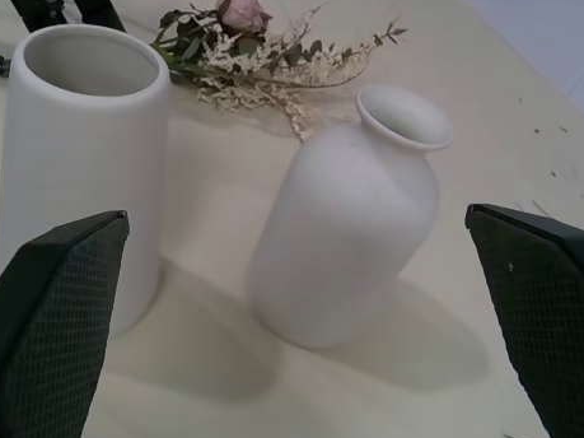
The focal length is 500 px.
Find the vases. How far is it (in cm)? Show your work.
Position in the image: (82, 168)
Edge pixels: (0, 172), (165, 185)
Size in pixels = √((165 - 0)² + (185 - 172)²) = 166 px
Real size ≈ 6.6 cm
Depth = focal length × real size / size in pixels = 500 × 6.6 / 166 = 19.9 cm
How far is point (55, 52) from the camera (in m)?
0.200
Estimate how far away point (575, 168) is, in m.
0.527
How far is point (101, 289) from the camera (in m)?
0.086
